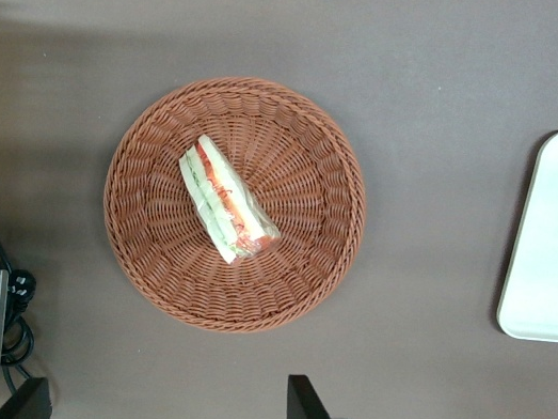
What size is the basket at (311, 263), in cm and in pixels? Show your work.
Physical size ≈ 29.3 cm
Edges: (104, 205), (365, 205)
Size in pixels = 365 − 104 = 261 px
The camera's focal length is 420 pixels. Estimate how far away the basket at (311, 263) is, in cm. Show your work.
Depth = focal length × physical size ÷ size in pixels = 420 × 29.3 ÷ 261 = 47.1 cm
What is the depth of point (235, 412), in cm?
58.0
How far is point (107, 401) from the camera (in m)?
0.589
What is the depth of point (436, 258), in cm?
51.8
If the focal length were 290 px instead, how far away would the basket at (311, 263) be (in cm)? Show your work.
Depth = focal length × physical size ÷ size in pixels = 290 × 29.3 ÷ 261 = 32.6 cm
